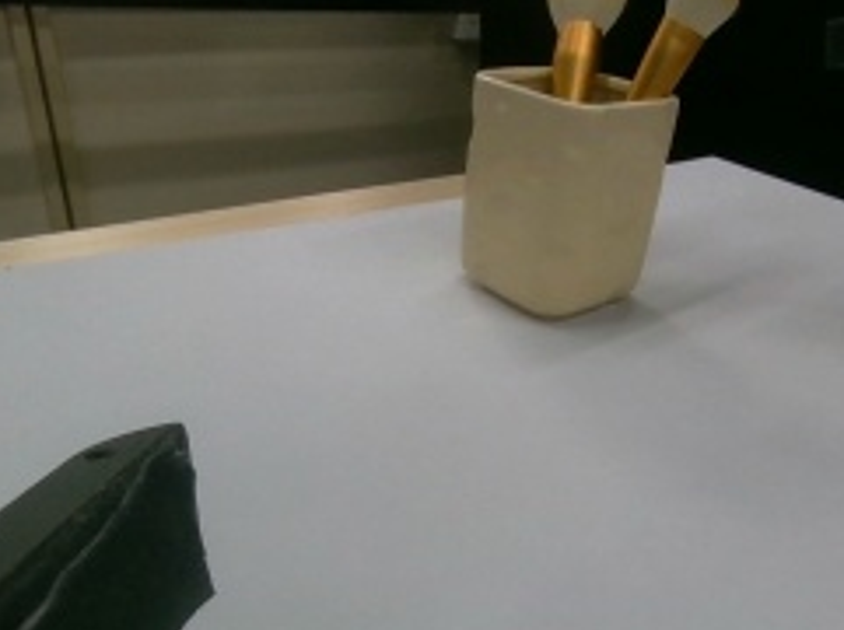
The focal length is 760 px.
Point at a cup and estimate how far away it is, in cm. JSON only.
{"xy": [565, 159], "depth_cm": 34.2}
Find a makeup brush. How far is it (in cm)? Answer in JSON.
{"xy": [691, 19], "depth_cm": 34.7}
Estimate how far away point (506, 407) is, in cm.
32.0
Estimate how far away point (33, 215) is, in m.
1.351
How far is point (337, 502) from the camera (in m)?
0.260
